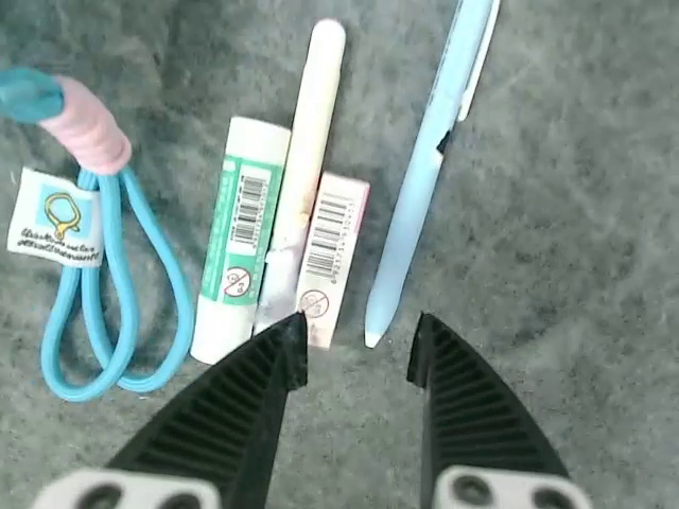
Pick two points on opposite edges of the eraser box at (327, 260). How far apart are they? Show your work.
Real span ~ 1.6 cm
Opposite edges: (305, 255), (350, 266)
Span in pixels = sqrt((350 - 305)**2 + (266 - 255)**2) = 46 px
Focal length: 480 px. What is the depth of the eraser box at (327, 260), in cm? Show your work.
Depth = focal length * real span / span in pixels = 480 * 1.6 / 46 = 16.7 cm
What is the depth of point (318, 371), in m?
0.183
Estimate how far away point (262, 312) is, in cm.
16.5
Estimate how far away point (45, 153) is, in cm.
16.2
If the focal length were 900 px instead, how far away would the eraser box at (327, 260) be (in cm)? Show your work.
Depth = focal length * real span / span in pixels = 900 * 1.6 / 46 = 31.3 cm
